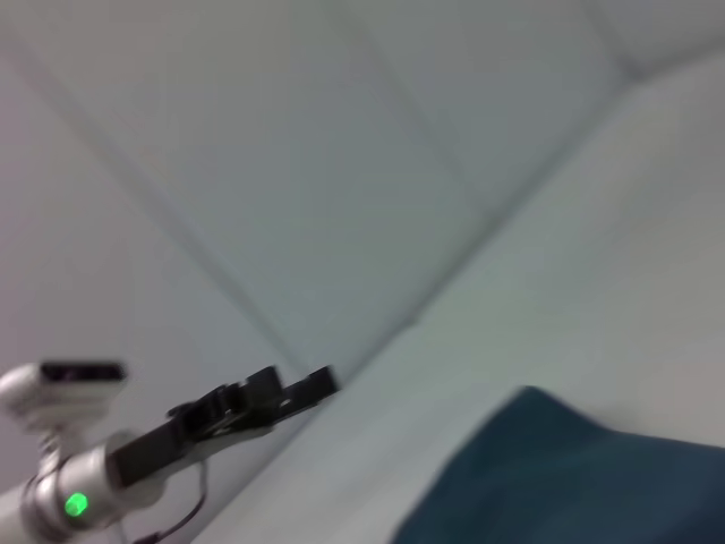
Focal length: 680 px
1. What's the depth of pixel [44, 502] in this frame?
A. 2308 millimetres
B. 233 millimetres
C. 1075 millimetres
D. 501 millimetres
D
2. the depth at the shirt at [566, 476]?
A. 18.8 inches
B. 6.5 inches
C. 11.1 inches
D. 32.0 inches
A
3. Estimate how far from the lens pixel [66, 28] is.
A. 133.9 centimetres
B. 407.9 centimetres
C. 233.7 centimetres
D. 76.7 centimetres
D
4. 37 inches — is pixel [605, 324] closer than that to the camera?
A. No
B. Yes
B
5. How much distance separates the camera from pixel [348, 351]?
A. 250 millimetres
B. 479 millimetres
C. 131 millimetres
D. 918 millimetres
D
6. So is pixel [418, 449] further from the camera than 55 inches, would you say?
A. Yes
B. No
B
